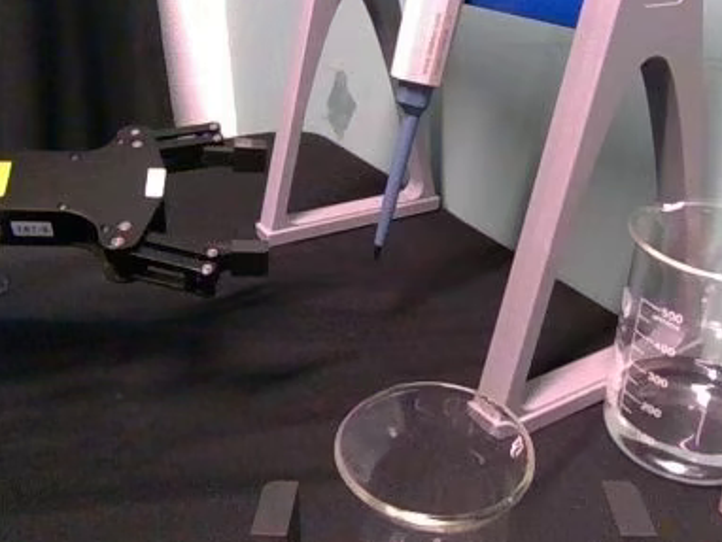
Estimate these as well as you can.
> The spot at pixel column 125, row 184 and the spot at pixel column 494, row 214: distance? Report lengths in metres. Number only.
0.327
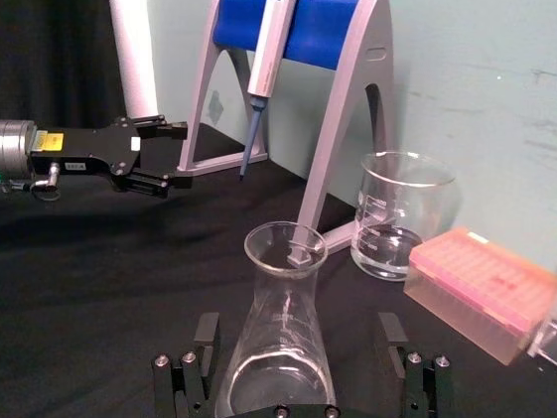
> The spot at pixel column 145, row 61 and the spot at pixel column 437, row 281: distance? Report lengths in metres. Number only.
0.945
